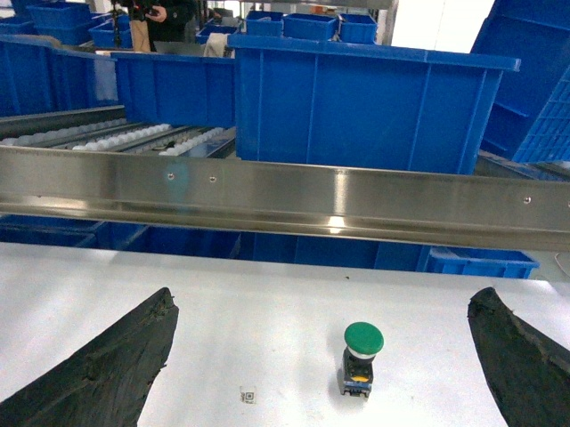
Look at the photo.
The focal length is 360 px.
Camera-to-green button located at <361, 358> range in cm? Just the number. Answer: 33.3
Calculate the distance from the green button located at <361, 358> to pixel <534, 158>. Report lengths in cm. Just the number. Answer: 56.2
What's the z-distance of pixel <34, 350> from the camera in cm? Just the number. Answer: 40.7
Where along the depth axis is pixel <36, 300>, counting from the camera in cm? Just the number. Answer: 47.6
